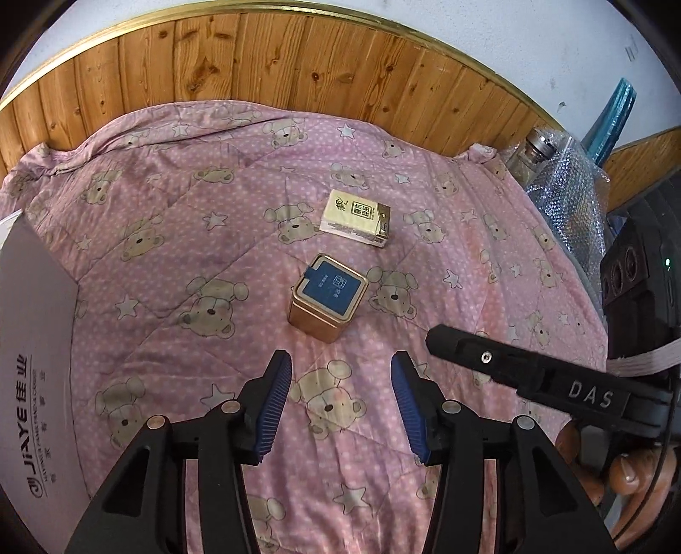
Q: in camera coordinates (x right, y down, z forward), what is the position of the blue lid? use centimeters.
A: (-0.8, -0.2, 19.6)
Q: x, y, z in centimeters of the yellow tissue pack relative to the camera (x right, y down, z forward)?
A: (1.2, -7.8, 27.3)
